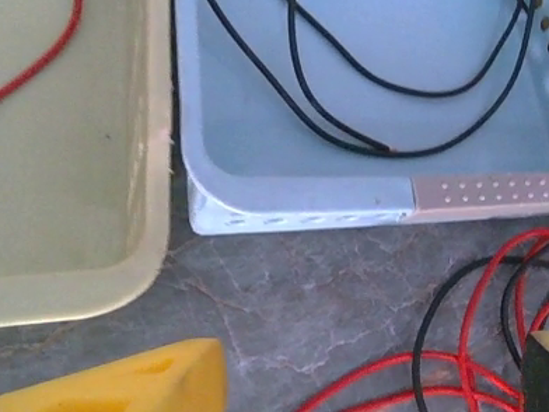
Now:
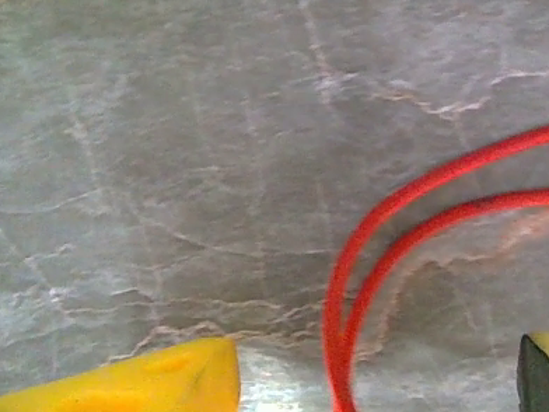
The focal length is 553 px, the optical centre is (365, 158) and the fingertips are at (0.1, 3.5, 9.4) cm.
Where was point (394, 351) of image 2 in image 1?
out of view
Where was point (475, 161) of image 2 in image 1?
[326, 394]
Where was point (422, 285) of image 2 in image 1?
out of view
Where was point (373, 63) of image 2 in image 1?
[265, 349]
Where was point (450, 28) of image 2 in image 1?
[303, 324]
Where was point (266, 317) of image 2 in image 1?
out of view
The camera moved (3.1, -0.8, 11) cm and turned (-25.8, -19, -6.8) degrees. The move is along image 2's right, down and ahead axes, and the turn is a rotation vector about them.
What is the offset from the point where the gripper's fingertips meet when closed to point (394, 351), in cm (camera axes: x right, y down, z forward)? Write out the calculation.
In image 1: out of view, so can't triangulate
Depth by eye ≈ 11.8 cm
Right of the camera = (x − centre x) × depth / focal length = (394 − 365) × 11.8 / 553 = 0.6 cm
Down from the camera = (y − centre y) × depth / focal length = (351 − 158) × 11.8 / 553 = 4.1 cm
Offset = (right, down, depth) − fingertips = (0.6, 4.1, 11.8) − (0.1, 3.5, 9.4) = (0.5, 0.6, 2.4) cm
Between the fingers? no
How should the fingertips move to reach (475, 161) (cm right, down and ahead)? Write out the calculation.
In image 1: (326, 394)
Lens distortion: small, but the shift is too small to rely on once the turn is undone
Depth by eye ≈ 11.5 cm
Right of the camera = (x − centre x) × depth / focal length = (475 − 365) × 11.5 / 553 = 2.3 cm
Down from the camera = (y − centre y) × depth / focal length = (161 − 158) × 11.5 / 553 = 0.1 cm
Offset = (right, down, depth) − fingertips = (2.3, 0.1, 11.5) − (0.1, 3.5, 9.4) = (2.2, -3.4, 2.1) cm
Between the fingers? no
